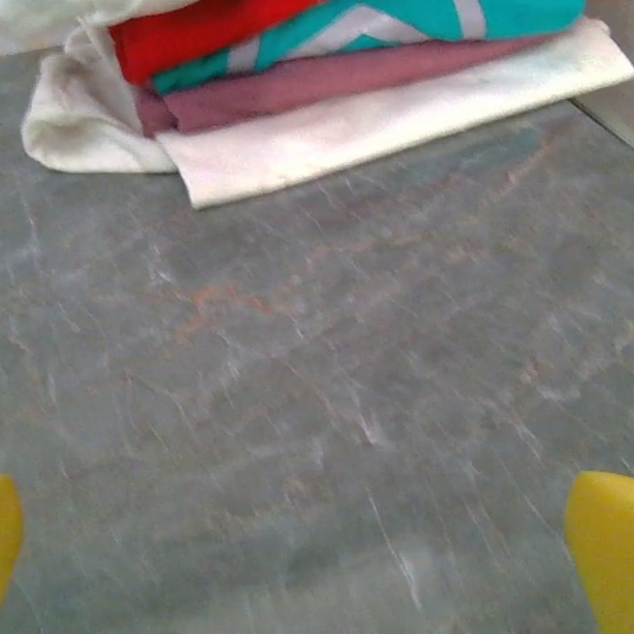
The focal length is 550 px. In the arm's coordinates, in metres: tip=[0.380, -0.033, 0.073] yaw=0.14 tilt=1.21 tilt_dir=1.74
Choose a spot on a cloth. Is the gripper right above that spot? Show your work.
Cloth: pixel (394, 11)
Spot straight below the gripper: (311, 594)
Offset right in the picture ≈ 0.048 m
Offset up in the picture ≈ 0.231 m
Picture right, in the arm's axes = (cos(yaw), sin(yaw)) = (cos(0.14), sin(0.14)) = (0.990, 0.140)
Picture up, in the arm's axes = (-sin(yaw), cos(yaw)) = (-0.140, 0.990)
Move = offset right × picture right + offset up × picture up = 0.048 × (0.990, 0.140) + 0.231 × (-0.140, 0.990) = (0.015, 0.235) m
Goal = tip + move = (0.380, -0.033) + (0.015, 0.235) = (0.395, 0.202) m
Length of the move = √(0.015² + 0.235²) = 0.235 m
Lined up (within 0.02 m)? 0.235 ≥ 0.02, so no
